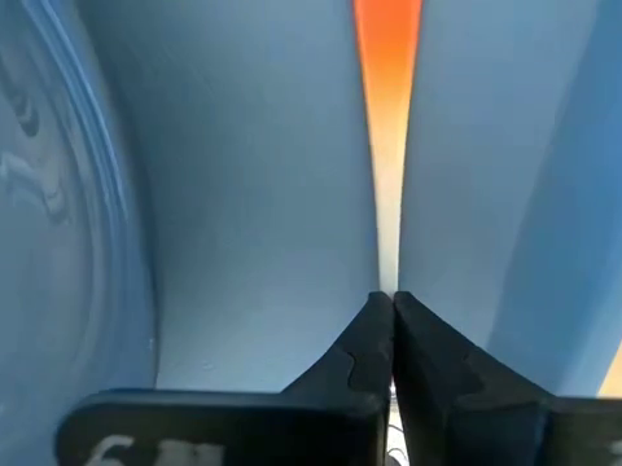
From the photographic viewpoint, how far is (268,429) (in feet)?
0.119

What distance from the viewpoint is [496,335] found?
4.12 inches

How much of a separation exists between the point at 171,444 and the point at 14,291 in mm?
113

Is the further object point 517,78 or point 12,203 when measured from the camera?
point 12,203

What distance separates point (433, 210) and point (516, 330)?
0.040 metres

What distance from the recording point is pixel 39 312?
12.8 centimetres

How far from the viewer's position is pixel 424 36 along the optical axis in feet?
0.289

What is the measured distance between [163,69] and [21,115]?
0.128 ft

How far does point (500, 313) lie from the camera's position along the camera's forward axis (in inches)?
4.05

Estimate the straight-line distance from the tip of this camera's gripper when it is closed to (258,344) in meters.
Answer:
0.037

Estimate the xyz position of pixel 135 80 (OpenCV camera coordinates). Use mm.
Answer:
(-40, -35, 100)

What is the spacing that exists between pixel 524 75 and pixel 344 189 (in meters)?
0.047

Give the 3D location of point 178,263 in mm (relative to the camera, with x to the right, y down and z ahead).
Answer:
(-34, 8, 114)

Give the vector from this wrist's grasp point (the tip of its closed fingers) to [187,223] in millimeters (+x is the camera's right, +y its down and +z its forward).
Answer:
(-51, -23, 1)

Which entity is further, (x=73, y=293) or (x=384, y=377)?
(x=73, y=293)

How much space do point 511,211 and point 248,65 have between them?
6.9cm

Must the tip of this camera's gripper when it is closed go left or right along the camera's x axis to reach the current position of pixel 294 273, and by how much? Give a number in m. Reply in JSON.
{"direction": "left", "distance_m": 0.025}

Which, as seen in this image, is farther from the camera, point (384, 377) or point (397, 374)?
point (397, 374)

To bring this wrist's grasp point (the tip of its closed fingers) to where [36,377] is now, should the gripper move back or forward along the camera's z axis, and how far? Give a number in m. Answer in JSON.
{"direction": "forward", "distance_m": 0.026}

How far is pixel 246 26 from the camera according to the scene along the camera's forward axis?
3.70 inches

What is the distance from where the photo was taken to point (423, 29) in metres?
0.088

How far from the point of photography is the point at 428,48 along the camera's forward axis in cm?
8.8

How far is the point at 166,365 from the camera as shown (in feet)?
0.417

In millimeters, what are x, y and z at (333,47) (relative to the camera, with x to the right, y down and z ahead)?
(5, -40, 91)

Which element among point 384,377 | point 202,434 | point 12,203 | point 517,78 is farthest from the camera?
point 12,203

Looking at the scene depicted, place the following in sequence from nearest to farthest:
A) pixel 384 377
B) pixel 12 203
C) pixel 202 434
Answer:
pixel 202 434
pixel 384 377
pixel 12 203

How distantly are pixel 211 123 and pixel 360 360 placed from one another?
0.064 m
